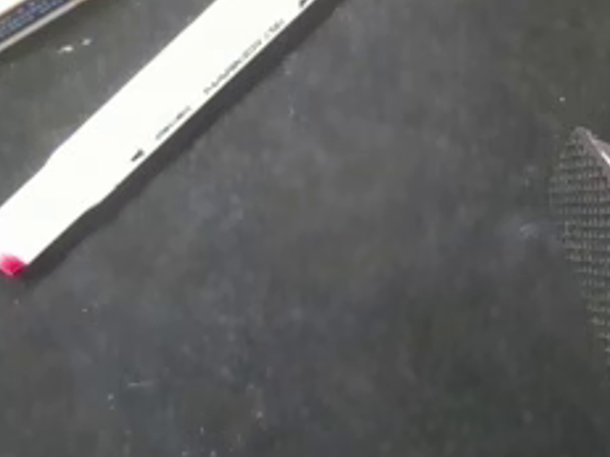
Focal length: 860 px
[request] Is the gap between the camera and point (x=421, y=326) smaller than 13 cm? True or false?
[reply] false
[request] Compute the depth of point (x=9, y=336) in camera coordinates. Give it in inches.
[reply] 8.3 in
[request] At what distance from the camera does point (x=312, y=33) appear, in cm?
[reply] 22.9 cm
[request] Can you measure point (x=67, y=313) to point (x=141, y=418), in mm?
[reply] 33 mm
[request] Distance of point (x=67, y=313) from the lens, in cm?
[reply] 21.1 cm
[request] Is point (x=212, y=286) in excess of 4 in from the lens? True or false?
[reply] true
